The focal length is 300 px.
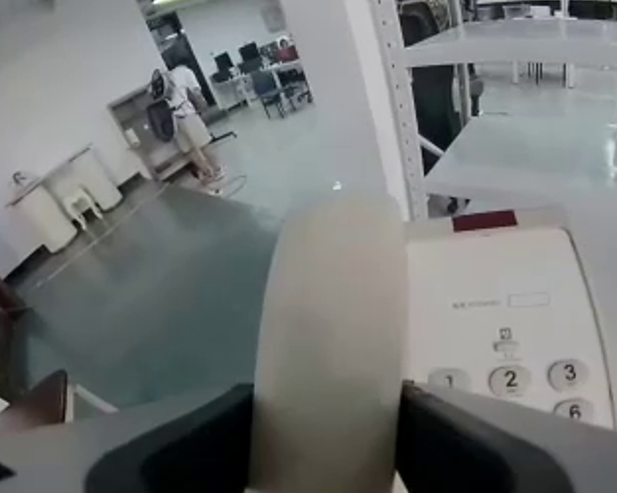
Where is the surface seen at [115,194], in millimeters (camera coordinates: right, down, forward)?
(-2373, -629, 3301)

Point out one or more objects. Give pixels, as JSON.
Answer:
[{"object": "cream plastic telephone handset", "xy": [330, 334]}]

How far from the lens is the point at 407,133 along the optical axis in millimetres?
873

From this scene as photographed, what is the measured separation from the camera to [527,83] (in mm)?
2907

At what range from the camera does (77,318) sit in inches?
67.13

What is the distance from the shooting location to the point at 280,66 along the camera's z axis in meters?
4.470

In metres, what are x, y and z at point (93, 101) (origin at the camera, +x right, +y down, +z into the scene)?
(-2.657, -1.756, 3.025)

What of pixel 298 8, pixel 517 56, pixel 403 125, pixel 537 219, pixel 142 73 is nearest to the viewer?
pixel 537 219

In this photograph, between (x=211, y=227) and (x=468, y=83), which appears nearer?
(x=468, y=83)

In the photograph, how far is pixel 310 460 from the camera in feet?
0.263

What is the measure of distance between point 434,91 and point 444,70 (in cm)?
11.4

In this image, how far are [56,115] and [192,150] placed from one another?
176.6 cm

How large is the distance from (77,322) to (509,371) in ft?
7.467

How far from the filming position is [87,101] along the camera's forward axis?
297.8 centimetres

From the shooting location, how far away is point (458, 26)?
3.056 feet

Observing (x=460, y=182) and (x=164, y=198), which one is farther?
(x=164, y=198)

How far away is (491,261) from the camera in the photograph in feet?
0.497

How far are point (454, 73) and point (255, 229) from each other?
138.4 cm
